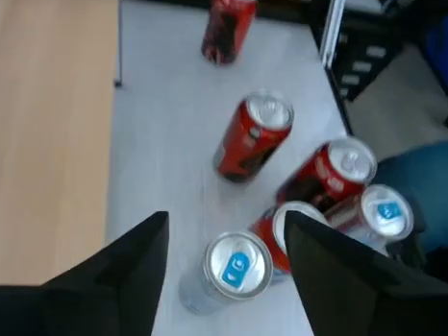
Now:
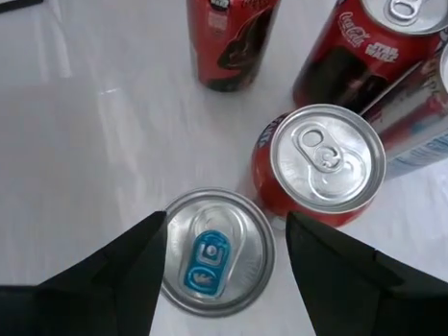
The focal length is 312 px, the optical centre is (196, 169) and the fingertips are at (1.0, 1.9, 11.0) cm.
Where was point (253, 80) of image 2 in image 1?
[252, 180]
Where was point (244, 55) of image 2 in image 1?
[254, 164]
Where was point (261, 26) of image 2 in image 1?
[271, 151]
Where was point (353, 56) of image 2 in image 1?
[320, 182]
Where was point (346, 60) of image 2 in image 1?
[314, 183]
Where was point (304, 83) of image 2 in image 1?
[285, 189]
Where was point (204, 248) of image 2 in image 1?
[235, 261]
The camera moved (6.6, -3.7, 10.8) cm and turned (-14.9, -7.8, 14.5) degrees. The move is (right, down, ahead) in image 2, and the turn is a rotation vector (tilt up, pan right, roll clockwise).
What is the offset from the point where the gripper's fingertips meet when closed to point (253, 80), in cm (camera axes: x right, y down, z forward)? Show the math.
In image 1: (252, 180)
Lens distortion: small
Without the rotation = (252, 180) rotated by (14.9, 7.8, -14.5) degrees = (290, 76)
Disparity in x = 290 − 253 = 37 px
Pixels from centre = 290 − 196 = 94 px
Depth = (focal length × move right − pixels from centre × move ahead) ÷ disparity = (312 × 6.6 − 94 × 10.8) ÷ 37 = (2059.2 − 1015.2) ÷ 37 = 1044 ÷ 37 = 28.2 cm
Right of the camera = (x − centre x) × depth ÷ focal length = (253 − 196) × 28.2 ÷ 312 = 5.2 cm
Down from the camera = (y − centre y) × depth ÷ focal length = (80 − 169) × 28.2 ÷ 312 = -8.0 cm
From the fingertips = (right, down, depth) − fingertips = (5.2, -8.0, 28.2) − (1.0, 1.9, 11.0) = (4.2, -9.9, 17.2) cm
Between the fingers? no
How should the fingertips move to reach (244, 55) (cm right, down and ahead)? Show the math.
In image 1: (254, 164)
Lens distortion: small
Without the rotation = (254, 164) rotated by (14.9, 7.8, -14.5) degrees = (289, 58)
Disparity in x = 289 − 244 = 45 px
Pixels from centre = 289 − 196 = 93 px
Depth = (focal length × move right − pixels from centre × move ahead) ÷ disparity = (312 × 6.6 − 93 × 10.8) ÷ 45 = (2059.2 − 1004.4) ÷ 45 = 1054.8 ÷ 45 = 23.4 cm
Right of the camera = (x − centre x) × depth ÷ focal length = (244 − 196) × 23.4 ÷ 312 = 3.6 cm
Down from the camera = (y − centre y) × depth ÷ focal length = (55 − 169) × 23.4 ÷ 312 = -8.5 cm
From the fingertips = (right, down, depth) − fingertips = (3.6, -8.5, 23.4) − (1.0, 1.9, 11.0) = (2.6, -10.4, 12.4) cm
Between the fingers? no
